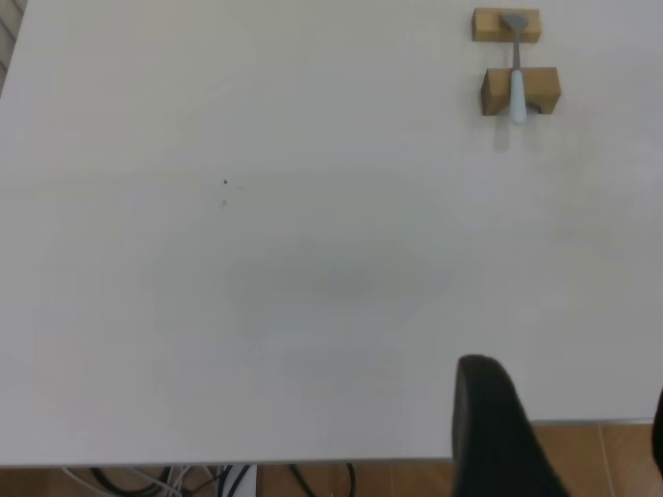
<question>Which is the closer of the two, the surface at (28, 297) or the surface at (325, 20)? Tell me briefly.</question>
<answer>The surface at (28, 297) is nearer the lens.</answer>
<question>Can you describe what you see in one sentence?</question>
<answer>A mostly bare table seen from above, with a small utensil resting across two blocks near the far edge, some cables on the floor below, and dark gripper fingers at the lower right.</answer>
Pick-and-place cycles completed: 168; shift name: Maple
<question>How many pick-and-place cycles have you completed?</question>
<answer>168 cycles</answer>
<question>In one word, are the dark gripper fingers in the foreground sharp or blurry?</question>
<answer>Blurry</answer>
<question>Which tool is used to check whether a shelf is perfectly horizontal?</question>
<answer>A spirit level</answer>
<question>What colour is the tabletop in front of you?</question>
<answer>White or pale grey</answer>
